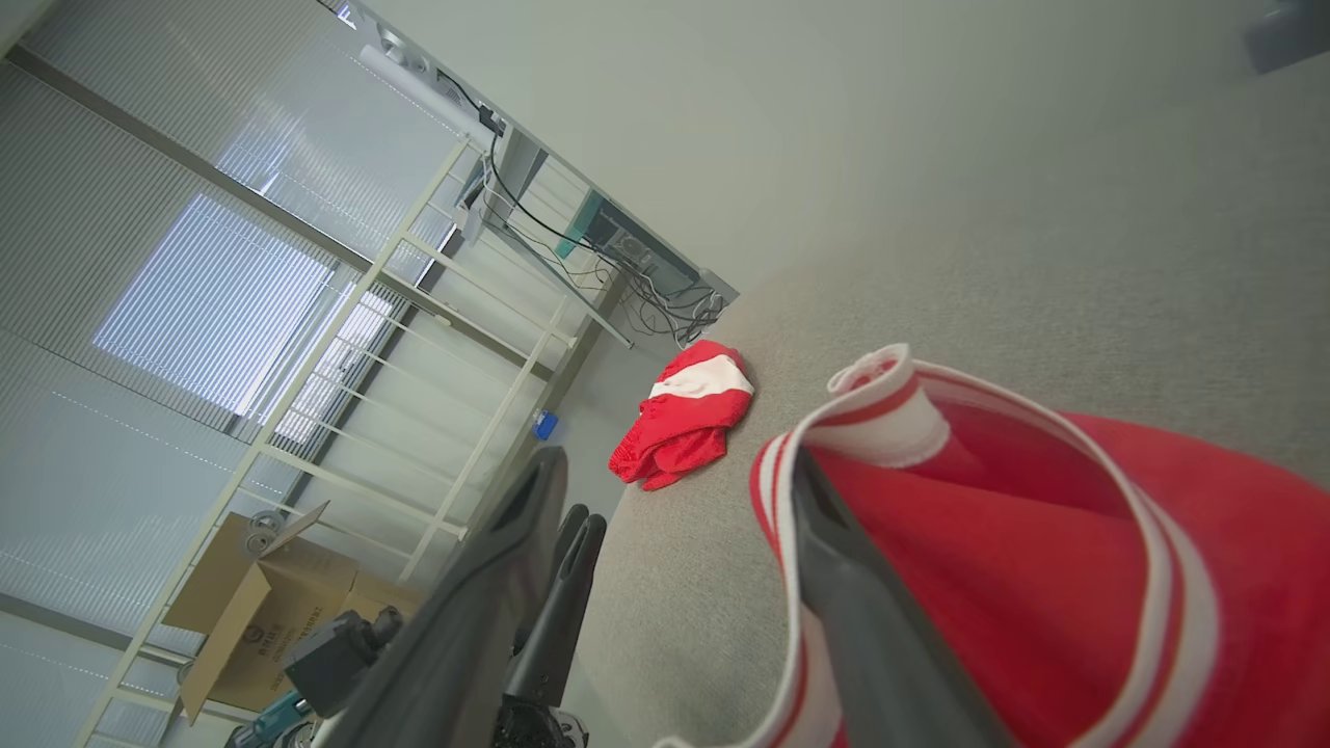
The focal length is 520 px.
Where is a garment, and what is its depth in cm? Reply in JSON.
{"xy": [694, 406], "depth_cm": 47.7}
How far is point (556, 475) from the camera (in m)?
0.096
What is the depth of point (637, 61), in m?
0.759
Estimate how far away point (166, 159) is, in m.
1.938
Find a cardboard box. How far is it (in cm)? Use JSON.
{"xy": [256, 604], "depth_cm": 167.4}
